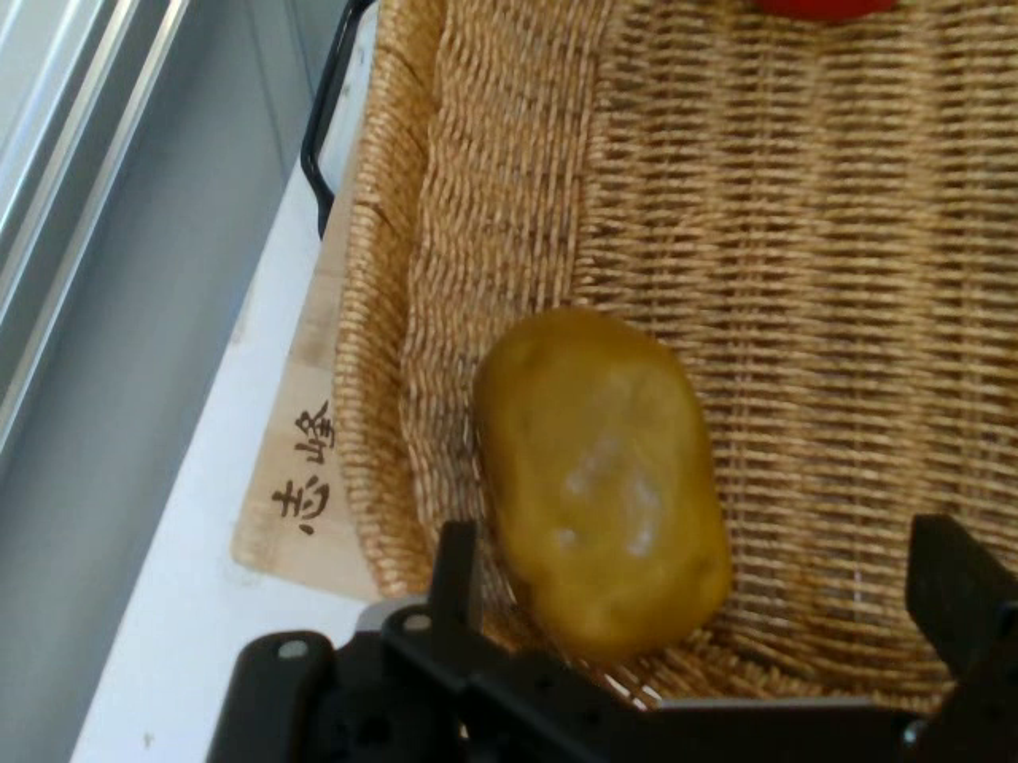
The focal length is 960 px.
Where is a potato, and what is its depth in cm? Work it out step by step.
Pixel: (606, 479)
Edge pixels: (567, 309), (631, 657)
Apparent size = √((631 − 567)² + (657 − 309)²) = 354 px
True size ≈ 9.1 cm
Distance from the camera = focal length × true size / apparent size = 960 × 9.1 / 354 = 24.7 cm
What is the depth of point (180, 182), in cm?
51.6
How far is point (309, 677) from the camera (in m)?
0.12
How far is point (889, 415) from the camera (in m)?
0.27
